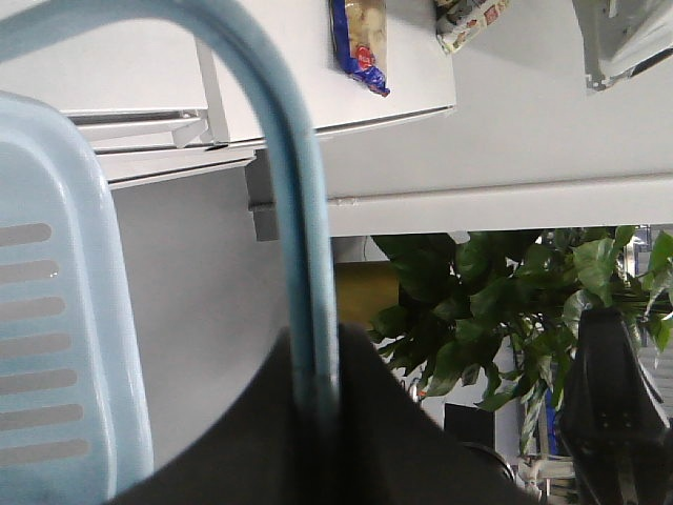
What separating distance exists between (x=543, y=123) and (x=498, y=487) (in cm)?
127.7

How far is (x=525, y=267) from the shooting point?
150.7cm

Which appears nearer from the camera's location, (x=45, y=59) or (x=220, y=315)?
(x=45, y=59)

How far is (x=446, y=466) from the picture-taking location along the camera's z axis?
69 mm

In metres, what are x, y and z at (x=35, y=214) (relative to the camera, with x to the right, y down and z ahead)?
(-0.132, -0.007, 0.241)

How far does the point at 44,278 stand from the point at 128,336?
0.046 metres

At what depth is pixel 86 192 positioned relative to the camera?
243 millimetres

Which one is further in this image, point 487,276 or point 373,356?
point 487,276

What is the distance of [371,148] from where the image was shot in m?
1.400

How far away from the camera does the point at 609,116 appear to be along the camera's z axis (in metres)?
1.155

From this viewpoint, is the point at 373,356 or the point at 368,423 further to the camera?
the point at 373,356

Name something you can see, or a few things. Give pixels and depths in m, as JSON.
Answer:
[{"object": "handle", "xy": [294, 211], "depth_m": 0.085}, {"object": "basket wall", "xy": [54, 315], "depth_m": 0.245}]

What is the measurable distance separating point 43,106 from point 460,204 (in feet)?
3.895

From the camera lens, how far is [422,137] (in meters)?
1.339

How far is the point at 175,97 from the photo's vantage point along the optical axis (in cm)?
38.8

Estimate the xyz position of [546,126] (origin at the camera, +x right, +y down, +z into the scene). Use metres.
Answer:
(0.509, -0.237, 1.213)

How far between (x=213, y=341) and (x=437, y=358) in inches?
25.78

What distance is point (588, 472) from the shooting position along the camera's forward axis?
0.322 meters
